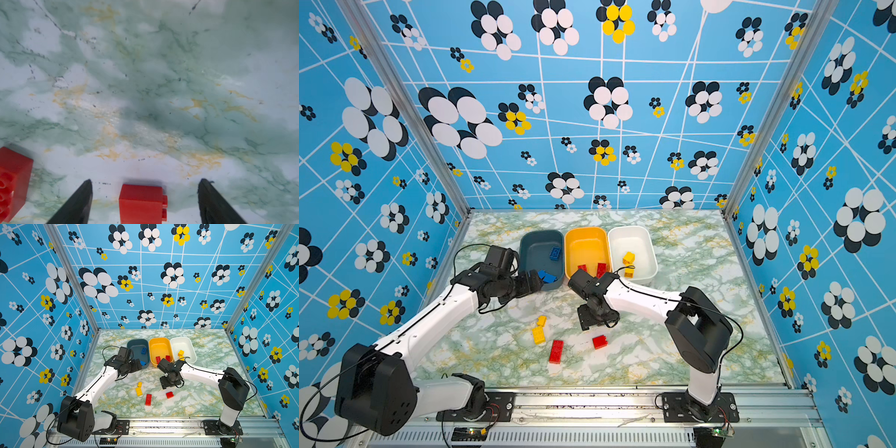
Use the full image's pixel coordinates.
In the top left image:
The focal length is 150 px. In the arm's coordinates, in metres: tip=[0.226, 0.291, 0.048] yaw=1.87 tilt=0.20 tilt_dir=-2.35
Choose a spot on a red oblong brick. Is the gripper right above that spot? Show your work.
Red oblong brick: pixel (2, 185)
Where the gripper would land: (145, 151)
Error right in the picture ~ -0.121 m
Error up in the picture ~ -0.023 m
Picture right, in the arm's axes = (cos(yaw), sin(yaw)) = (cos(1.87), sin(1.87)) = (-0.295, 0.956)
Picture up, in the arm's axes = (-sin(yaw), cos(yaw)) = (-0.956, -0.295)
Move = error right * picture right + error up * picture up = -0.121 * (-0.295, 0.956) + (-0.023) * (-0.956, -0.295) = (0.058, -0.109) m
New position = tip + move = (0.226, 0.291) + (0.058, -0.109) = (0.284, 0.182) m
Distance to move = sqrt(0.058**2 + (-0.109)**2) = 0.123 m
Lined up (within 0.02 m)? 0.123 >= 0.02, so no
